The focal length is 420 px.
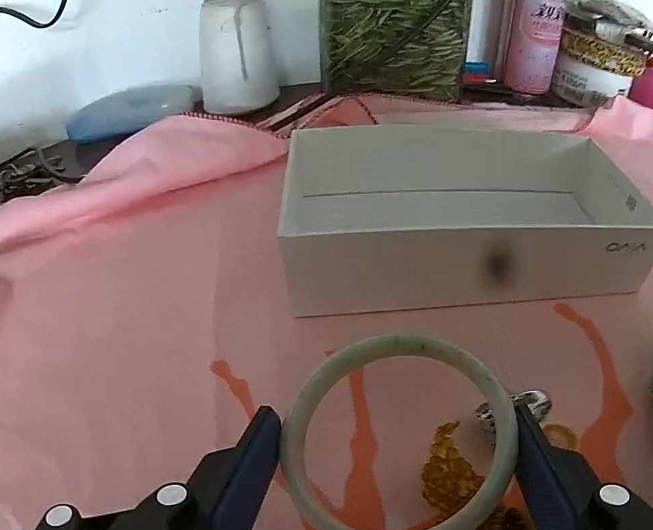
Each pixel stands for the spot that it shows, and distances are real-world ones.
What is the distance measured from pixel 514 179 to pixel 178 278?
200 mm

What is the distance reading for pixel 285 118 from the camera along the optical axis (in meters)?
0.267

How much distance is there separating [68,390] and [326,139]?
18.5 cm

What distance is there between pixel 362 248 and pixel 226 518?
11.0 cm

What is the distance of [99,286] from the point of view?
0.699ft

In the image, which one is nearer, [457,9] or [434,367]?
[434,367]

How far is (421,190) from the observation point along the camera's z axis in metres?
0.236

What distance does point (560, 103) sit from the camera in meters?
0.385

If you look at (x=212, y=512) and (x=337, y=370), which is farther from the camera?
(x=337, y=370)

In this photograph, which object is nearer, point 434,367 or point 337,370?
point 337,370

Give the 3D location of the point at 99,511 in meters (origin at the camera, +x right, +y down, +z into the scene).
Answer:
(-0.093, 0.090, 0.124)

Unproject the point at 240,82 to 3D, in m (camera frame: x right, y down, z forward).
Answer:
(-0.082, -0.166, 0.347)

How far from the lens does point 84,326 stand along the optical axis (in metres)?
0.193

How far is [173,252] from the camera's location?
0.743 feet

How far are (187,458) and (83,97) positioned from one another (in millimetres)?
429

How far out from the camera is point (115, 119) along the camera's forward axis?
37.3 centimetres

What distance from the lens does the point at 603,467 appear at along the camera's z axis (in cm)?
11.8
